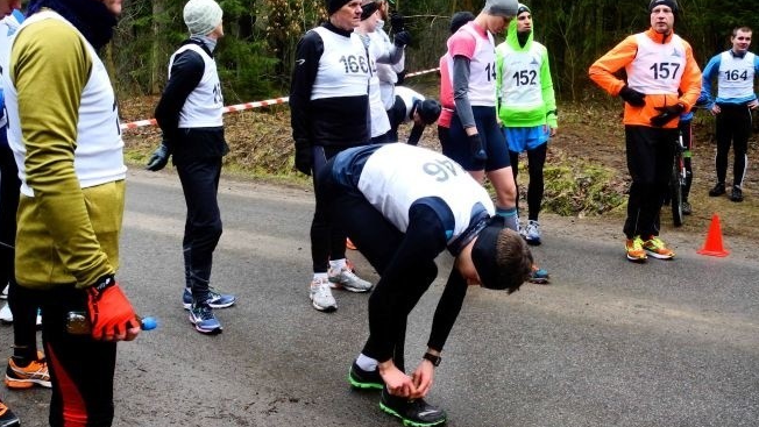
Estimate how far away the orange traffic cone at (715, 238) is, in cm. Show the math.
Endpoints: (715, 213), (714, 256)
Physical span: about 40.1 cm
Apparent span = sqrt((715 - 714)^2 + (256 - 213)^2) = 43 px
Focal length: about 700 px
Depth = focal length * physical span / apparent span = 700 * 40.1 / 43 = 652.8 cm
